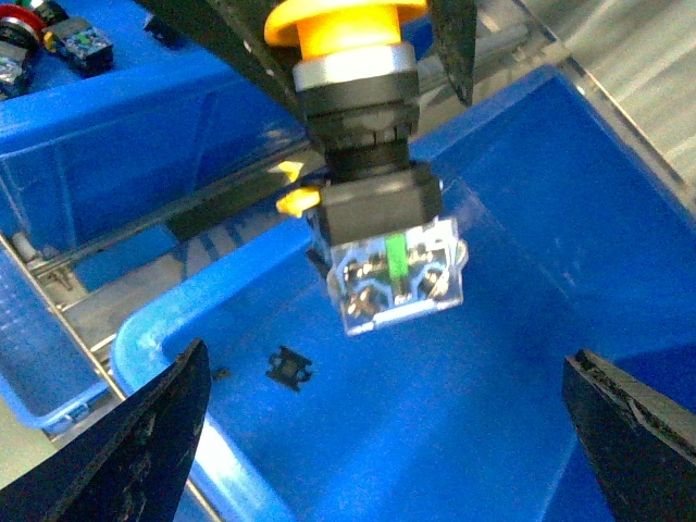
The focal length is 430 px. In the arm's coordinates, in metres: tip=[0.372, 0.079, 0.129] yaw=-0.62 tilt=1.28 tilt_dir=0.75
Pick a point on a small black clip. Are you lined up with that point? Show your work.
Small black clip: at (288, 369)
Where the gripper would land if lowered vertically: (223, 461)
Error right in the image: about 0.085 m
Error up in the image: about 0.117 m
Image right, in the arm's axes = (cos(yaw), sin(yaw)) = (cos(-0.62), sin(-0.62)) = (0.814, -0.581)
Image up, in the arm's axes = (-sin(yaw), cos(yaw)) = (0.581, 0.814)
Move = error right * image right + error up * image up = 0.085 * (0.814, -0.581) + 0.117 * (0.581, 0.814) = (0.137, 0.046) m
Goal = tip + move = (0.372, 0.079) + (0.137, 0.046) = (0.509, 0.125) m
Length of the move = sqrt(0.137^2 + 0.046^2) = 0.145 m
Lined up (within 0.02 m)? 0.145 >= 0.02, so no
